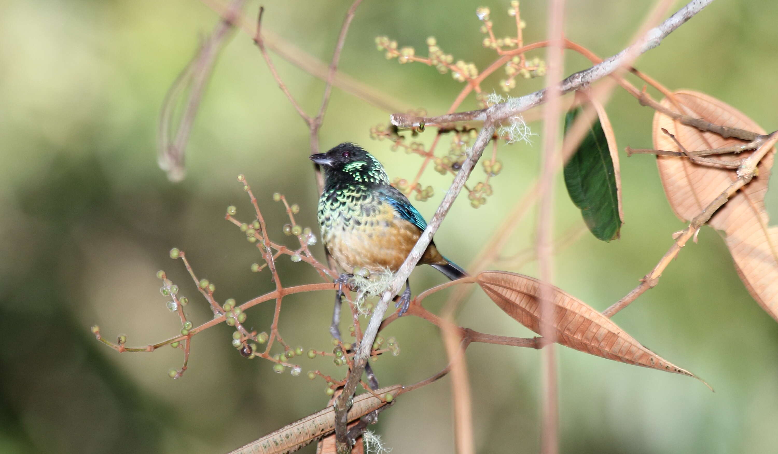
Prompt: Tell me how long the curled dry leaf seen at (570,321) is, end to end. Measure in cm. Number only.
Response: 11.0

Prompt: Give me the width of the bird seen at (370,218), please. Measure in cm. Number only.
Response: 5.4

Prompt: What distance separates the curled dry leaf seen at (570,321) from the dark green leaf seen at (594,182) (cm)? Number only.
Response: 8.8

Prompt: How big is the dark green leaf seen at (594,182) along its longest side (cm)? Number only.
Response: 6.7

